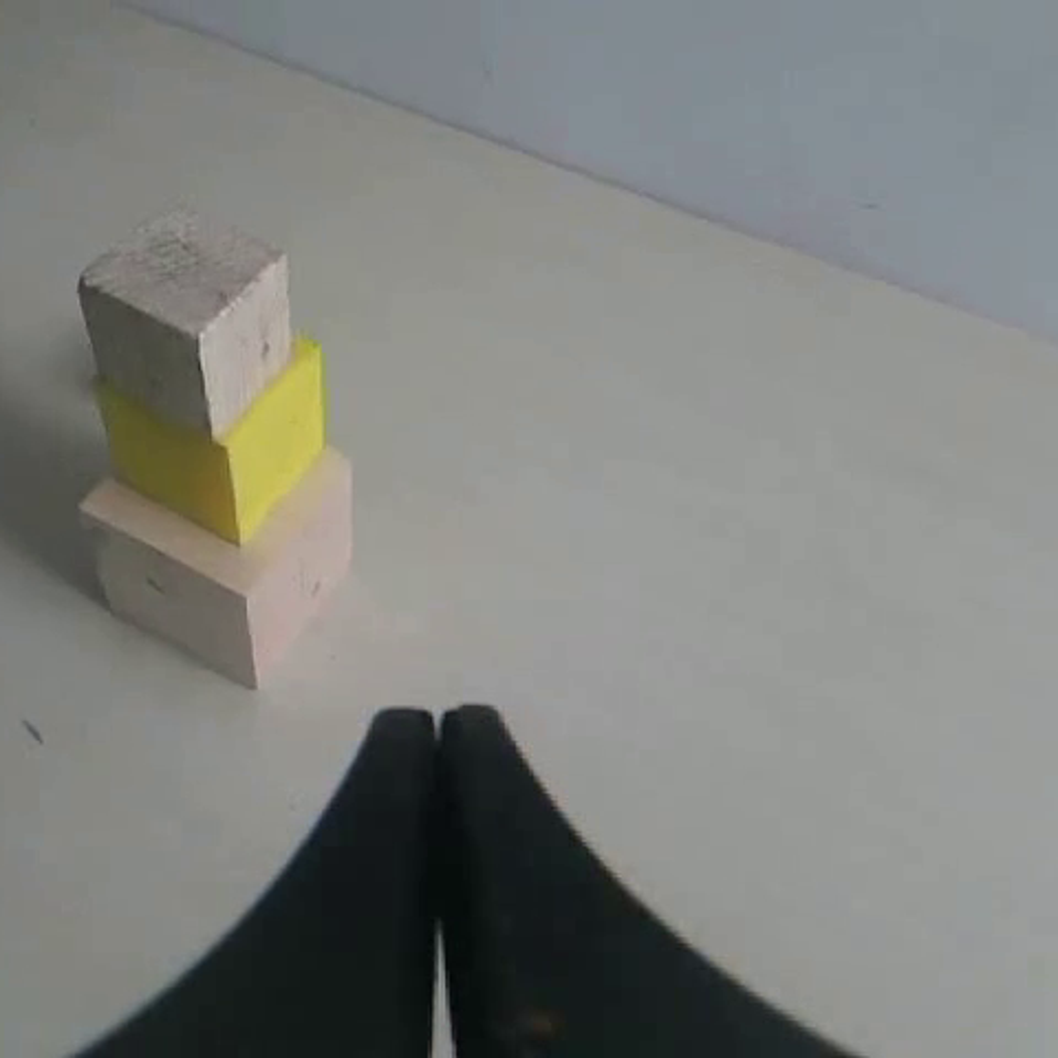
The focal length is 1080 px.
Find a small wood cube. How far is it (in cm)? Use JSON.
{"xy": [186, 307], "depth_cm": 34.8}
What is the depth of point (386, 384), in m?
0.60
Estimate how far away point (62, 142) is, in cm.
73.0
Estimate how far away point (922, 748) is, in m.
0.47
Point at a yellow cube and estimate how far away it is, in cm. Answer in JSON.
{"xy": [223, 486], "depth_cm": 39.9}
